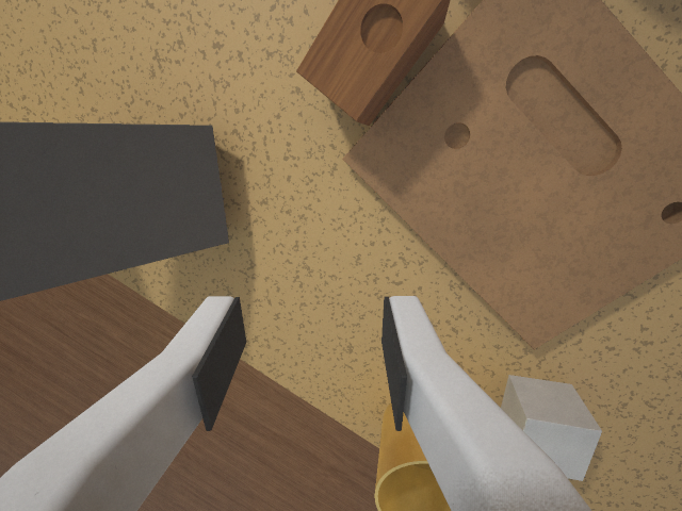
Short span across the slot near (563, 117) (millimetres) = 25
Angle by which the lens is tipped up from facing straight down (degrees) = 22
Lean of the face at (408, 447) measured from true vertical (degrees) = 0
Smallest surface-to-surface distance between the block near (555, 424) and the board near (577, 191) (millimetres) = 32
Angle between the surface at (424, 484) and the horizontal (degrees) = 90
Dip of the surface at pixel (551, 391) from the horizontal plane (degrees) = 90
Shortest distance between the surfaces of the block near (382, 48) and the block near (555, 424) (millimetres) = 214
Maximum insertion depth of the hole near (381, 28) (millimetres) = 4
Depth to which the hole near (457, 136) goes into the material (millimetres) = 6
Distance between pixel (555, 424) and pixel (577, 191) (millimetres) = 148
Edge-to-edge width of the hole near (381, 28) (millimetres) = 20
